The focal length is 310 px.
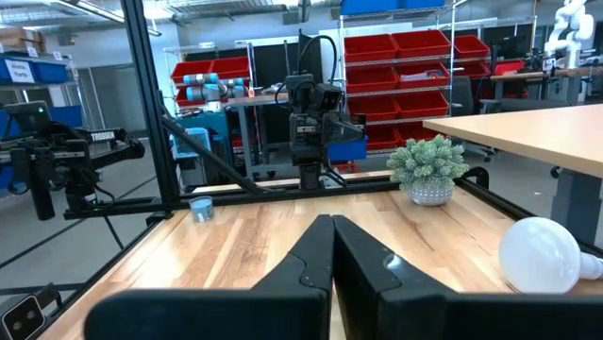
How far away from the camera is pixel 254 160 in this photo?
268.5 cm

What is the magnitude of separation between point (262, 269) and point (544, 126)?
888 mm

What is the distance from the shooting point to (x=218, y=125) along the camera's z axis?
7.465ft

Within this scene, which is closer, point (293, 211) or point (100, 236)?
point (293, 211)

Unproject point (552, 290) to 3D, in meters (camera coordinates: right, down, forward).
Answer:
(0.280, 0.134, 0.339)

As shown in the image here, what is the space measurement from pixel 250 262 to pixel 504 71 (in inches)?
157.08

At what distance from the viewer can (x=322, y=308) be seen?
0.118ft

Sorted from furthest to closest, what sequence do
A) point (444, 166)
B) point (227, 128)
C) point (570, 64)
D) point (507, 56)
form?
point (507, 56) > point (570, 64) > point (227, 128) > point (444, 166)

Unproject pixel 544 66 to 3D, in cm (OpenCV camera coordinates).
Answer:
(247.9, -105.2, 311.6)

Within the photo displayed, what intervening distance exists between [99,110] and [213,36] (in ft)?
6.648

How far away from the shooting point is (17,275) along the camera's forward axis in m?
1.939

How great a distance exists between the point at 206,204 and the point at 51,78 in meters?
3.817

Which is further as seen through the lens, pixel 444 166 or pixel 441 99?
pixel 441 99

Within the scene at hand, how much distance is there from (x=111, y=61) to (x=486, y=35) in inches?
209.80

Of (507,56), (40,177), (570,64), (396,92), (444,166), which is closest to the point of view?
(444,166)

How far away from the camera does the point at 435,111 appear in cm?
282.8

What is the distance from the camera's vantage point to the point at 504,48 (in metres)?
3.687

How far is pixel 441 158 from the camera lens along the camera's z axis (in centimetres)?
59.0

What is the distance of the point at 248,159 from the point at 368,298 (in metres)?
2.465

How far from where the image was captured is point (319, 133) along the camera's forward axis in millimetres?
614

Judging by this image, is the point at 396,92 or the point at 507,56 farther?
the point at 507,56

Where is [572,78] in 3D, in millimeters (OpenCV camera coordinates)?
(2725, -916, 3081)

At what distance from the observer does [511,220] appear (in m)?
0.544
